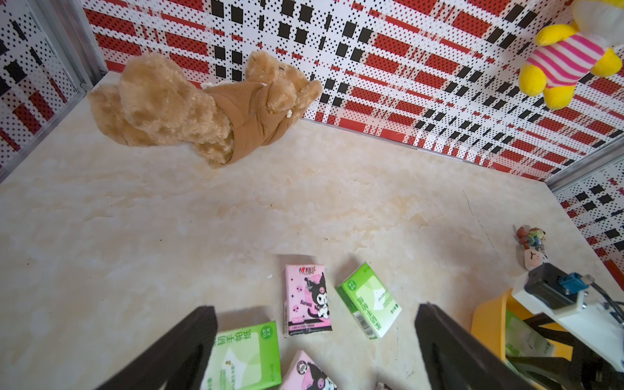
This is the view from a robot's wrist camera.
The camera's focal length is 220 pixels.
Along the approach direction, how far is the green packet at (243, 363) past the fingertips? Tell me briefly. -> 0.057 m or so.
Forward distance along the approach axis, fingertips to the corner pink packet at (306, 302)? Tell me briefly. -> Around 0.112 m to go.
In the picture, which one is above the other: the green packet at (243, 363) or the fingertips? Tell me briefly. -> In the picture, the fingertips are above the green packet at (243, 363).
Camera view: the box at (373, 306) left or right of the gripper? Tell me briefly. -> Right, that's it.
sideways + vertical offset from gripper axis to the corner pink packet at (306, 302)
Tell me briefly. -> It's 0.009 m to the left and 0.136 m down.
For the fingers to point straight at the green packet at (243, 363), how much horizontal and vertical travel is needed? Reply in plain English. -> Needs 0.068 m to the left and 0.146 m down to point at the green packet at (243, 363).
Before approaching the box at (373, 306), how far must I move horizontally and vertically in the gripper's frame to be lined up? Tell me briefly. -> Go 0.075 m to the right and 0.158 m down.
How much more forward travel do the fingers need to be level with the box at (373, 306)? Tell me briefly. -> About 0.124 m, forward only.
